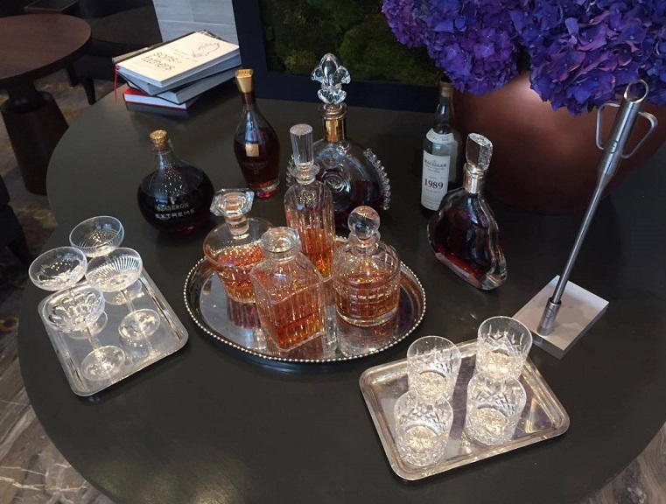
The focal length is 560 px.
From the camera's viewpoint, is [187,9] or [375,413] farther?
[187,9]

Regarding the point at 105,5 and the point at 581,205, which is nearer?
the point at 581,205

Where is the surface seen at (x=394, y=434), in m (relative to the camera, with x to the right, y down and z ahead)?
(0.07, 0.20, 0.63)

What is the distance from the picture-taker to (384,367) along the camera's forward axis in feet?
2.29

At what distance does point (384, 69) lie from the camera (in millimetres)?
1155

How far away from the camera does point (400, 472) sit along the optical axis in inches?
23.3

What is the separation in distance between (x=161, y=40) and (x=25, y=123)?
2.13 ft

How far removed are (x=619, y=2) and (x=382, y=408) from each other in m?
0.49

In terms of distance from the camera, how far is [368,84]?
1178 mm

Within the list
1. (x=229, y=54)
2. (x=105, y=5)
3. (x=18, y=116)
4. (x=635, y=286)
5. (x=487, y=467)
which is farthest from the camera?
(x=105, y=5)

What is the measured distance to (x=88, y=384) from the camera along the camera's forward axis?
0.71 metres

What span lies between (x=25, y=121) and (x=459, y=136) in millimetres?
1826

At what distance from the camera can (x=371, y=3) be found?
3.51 ft

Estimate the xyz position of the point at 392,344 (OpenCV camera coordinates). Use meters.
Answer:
(0.08, 0.12, 0.73)

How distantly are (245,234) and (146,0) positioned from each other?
2465mm

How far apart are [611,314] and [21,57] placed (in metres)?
2.08

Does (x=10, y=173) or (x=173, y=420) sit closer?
(x=173, y=420)

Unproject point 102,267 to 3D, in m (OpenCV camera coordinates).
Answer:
(-0.35, 0.02, 0.87)

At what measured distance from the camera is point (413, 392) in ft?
2.14

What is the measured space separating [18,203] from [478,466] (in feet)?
6.96

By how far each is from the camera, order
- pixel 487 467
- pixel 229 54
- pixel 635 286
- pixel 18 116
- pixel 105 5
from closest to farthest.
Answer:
pixel 487 467 → pixel 635 286 → pixel 229 54 → pixel 18 116 → pixel 105 5

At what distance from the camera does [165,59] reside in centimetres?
130

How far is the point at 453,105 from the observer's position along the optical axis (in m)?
0.88
